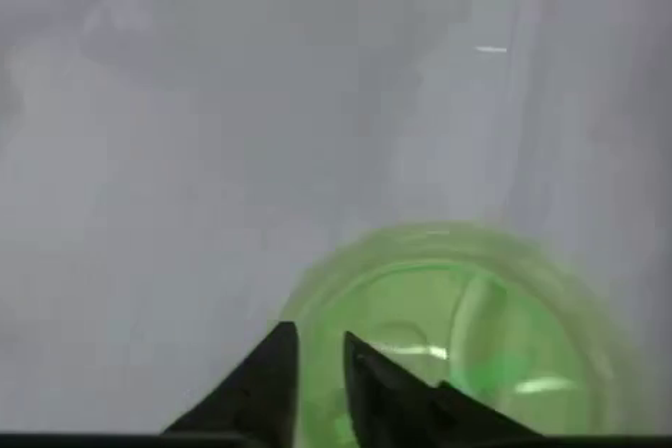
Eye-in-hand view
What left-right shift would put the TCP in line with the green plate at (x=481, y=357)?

87 mm right.

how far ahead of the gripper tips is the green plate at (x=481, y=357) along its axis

About 86 mm.

